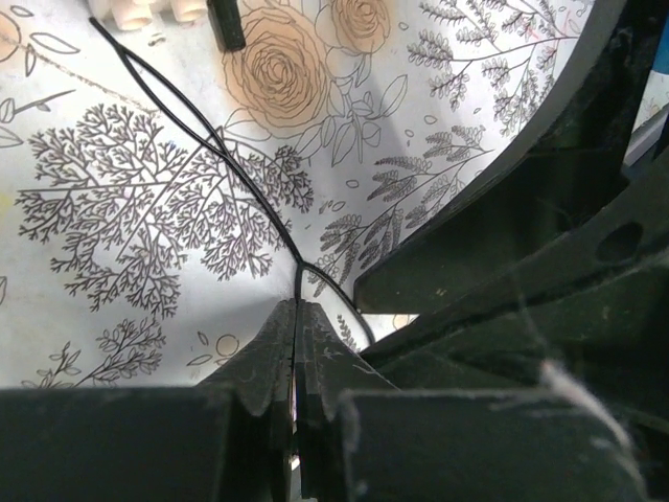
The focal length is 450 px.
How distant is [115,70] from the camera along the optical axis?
11.8cm

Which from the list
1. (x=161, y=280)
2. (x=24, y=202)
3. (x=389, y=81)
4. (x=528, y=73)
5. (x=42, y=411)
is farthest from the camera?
(x=528, y=73)

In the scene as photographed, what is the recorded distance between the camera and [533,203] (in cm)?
13.7

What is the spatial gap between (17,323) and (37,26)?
0.07 meters

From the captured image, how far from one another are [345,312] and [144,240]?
7.5 cm

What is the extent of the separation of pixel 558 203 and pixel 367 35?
89mm

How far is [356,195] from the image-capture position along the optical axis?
16.6 cm

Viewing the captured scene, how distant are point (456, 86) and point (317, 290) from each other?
0.11m

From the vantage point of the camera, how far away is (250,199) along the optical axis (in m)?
0.14

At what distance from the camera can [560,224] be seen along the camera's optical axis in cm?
14.0

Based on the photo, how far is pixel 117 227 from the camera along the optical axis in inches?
4.74

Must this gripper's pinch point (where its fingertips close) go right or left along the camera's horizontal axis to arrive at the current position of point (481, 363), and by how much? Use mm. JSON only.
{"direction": "right", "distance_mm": 47}

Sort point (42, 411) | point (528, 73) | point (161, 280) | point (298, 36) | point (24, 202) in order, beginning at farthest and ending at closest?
point (528, 73)
point (298, 36)
point (161, 280)
point (24, 202)
point (42, 411)

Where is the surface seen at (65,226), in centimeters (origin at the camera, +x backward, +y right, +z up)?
(-11.3, -7.1, 0.6)

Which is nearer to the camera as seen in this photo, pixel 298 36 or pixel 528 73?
pixel 298 36

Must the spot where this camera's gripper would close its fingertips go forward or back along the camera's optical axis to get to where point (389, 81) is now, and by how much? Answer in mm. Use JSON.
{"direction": "forward", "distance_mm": 24}

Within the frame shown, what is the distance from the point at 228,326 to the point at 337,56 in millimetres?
100

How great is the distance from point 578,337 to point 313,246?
0.279 ft

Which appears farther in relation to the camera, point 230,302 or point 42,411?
point 230,302

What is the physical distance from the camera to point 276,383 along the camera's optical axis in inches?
3.08

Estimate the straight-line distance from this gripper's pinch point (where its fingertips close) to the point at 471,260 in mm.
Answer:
58

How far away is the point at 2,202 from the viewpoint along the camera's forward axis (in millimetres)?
105

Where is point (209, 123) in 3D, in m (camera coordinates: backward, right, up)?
(-0.134, -0.038, 0.038)

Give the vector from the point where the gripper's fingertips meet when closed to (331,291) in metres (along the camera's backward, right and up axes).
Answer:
(-0.014, 0.010, 0.006)

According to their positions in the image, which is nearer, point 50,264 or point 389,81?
point 50,264

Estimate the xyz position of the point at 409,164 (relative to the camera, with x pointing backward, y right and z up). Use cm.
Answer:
(-18.0, 2.9, 3.4)

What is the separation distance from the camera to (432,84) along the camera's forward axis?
0.607ft
